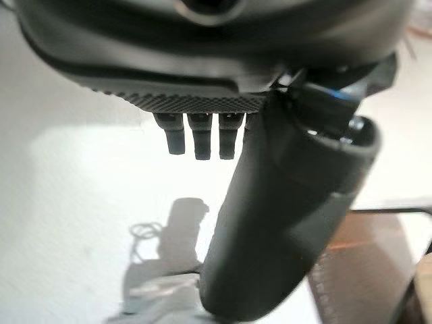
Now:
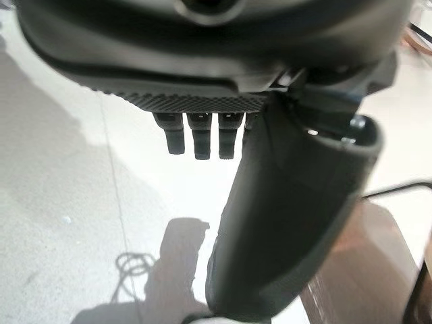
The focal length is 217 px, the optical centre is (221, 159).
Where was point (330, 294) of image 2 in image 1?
[332, 282]
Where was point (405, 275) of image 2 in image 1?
[402, 272]
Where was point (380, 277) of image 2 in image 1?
[379, 272]
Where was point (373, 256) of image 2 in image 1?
[375, 254]
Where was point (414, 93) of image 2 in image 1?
out of view
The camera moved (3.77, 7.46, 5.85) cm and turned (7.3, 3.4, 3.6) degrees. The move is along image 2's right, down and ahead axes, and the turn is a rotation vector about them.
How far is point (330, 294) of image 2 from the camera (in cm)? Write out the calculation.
In image 1: (332, 282)
Lens distortion: small
Without the rotation = (332, 282) rotated by (-7.3, -3.4, -3.6) degrees = (333, 309)
Parallax in y = 309 - 294 = 15 px
Pixels from centre = 309 - 159 = 150 px
Depth = (focal length * move down - pixels from centre * move ahead) / parallax = (217 * 7.46 - 150 * 5.85) / 15 = (1618.82 - 877.5) / 15 = 741.32 / 15 = 49.4 cm
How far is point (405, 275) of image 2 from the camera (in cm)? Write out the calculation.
In image 1: (402, 272)
Lens distortion: small
Without the rotation = (402, 272) rotated by (-7.3, -3.4, -3.6) degrees = (401, 291)
Parallax in y = 291 - 275 = 16 px
Pixels from centre = 291 - 159 = 132 px
Depth = (focal length * move down - pixels from centre * move ahead) / parallax = (217 * 7.46 - 132 * 5.85) / 16 = (1618.82 - 772.2) / 16 = 846.62 / 16 = 52.9 cm
